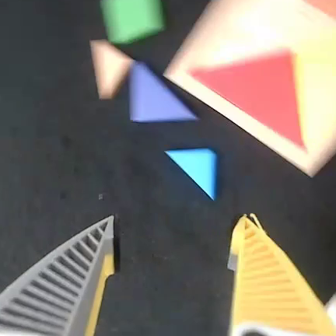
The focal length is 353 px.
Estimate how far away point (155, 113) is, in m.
0.268
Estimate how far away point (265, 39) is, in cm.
23.5
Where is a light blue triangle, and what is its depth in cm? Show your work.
Position in the image: (198, 166)
Opposite edges: (189, 176), (214, 151)
Size in pixels = √((214 - 189)² + (176 - 151)²) = 35 px
Real size ≈ 2.7 cm
Distance from the camera = focal length · real size / size in pixels = 353 · 2.7 / 35 = 27.2 cm
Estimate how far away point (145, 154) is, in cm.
28.4
